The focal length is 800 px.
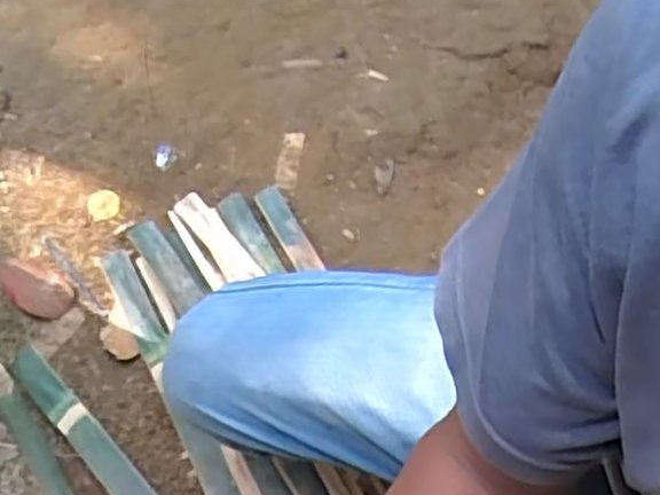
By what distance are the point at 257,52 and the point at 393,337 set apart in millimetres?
537

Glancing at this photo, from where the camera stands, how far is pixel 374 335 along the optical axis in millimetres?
612

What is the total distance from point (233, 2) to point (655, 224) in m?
0.868

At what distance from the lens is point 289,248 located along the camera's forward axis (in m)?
0.939

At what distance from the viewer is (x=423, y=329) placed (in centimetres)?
60.9

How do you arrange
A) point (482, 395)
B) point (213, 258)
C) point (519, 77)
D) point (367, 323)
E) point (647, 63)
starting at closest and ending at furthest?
point (647, 63), point (482, 395), point (367, 323), point (213, 258), point (519, 77)

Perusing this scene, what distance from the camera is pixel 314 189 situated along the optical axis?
3.206 ft

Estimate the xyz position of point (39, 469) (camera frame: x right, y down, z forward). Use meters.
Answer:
(-0.309, 0.236, 0.853)

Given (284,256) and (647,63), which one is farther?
(284,256)

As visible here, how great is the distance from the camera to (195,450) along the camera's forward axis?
86.2 centimetres

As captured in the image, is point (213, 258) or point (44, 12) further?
point (44, 12)

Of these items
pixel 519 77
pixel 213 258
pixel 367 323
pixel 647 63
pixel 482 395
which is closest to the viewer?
pixel 647 63

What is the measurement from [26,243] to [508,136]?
0.604 metres

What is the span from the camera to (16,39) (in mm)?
1030

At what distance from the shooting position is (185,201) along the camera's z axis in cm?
92.5

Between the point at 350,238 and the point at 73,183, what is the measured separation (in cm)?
34.4

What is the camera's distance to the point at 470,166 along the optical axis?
100.2cm

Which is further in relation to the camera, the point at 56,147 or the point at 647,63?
the point at 56,147

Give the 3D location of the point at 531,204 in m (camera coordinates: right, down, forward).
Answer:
(0.078, -0.017, 0.311)

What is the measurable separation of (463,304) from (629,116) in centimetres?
15.3

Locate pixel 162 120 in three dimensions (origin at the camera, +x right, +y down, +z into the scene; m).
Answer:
(-0.210, -0.159, 0.995)

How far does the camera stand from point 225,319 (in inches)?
26.09

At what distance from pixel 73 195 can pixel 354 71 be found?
0.381 m
